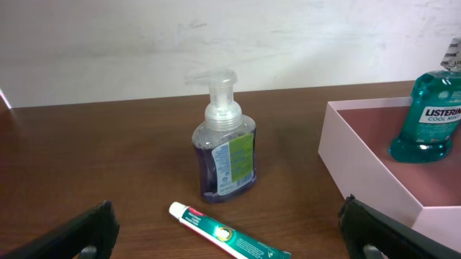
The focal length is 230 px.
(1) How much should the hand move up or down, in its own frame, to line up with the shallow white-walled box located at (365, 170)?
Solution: down 7.5 cm
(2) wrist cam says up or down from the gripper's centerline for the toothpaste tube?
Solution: down
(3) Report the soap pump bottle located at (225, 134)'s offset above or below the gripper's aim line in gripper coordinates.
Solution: down 4.4 cm
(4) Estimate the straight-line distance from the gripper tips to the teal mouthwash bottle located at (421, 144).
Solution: 35.8 cm
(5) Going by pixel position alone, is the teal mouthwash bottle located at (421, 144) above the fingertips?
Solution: yes
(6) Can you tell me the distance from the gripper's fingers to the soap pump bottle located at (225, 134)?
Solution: 16.3 cm
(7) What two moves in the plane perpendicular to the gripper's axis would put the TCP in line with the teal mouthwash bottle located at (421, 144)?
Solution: right 27.1 cm and down 9.2 cm
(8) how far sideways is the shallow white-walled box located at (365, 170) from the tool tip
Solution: right 14.3 cm
